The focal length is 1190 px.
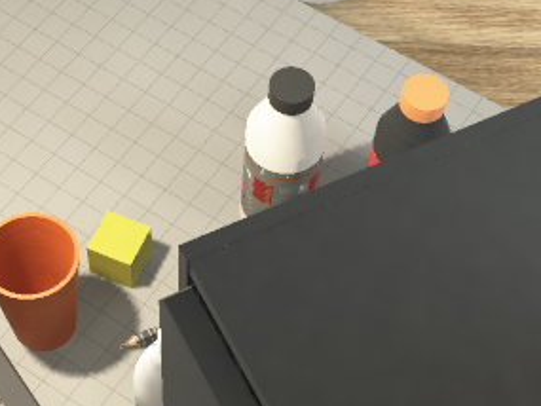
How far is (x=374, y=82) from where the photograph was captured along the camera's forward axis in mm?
986

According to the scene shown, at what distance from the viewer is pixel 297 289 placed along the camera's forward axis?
36.8cm

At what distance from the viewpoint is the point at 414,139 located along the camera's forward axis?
0.81 m

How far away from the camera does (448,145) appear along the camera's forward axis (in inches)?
15.78

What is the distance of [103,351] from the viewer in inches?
33.01

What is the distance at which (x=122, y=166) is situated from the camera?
926 millimetres

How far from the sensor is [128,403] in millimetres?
818

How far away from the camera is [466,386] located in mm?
354

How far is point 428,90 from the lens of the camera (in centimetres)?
79.4
